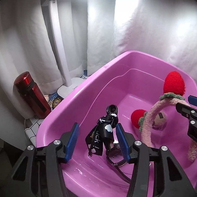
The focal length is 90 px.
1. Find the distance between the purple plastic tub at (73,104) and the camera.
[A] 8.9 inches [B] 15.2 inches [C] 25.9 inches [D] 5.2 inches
D
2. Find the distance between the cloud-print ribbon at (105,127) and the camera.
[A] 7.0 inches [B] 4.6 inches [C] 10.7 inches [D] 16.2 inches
B
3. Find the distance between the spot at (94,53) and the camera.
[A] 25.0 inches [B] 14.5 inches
B
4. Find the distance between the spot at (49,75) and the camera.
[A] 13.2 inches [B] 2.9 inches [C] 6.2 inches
A
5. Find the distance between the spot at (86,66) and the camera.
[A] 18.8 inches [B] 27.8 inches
A
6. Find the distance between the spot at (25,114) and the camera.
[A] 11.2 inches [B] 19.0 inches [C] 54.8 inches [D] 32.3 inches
A
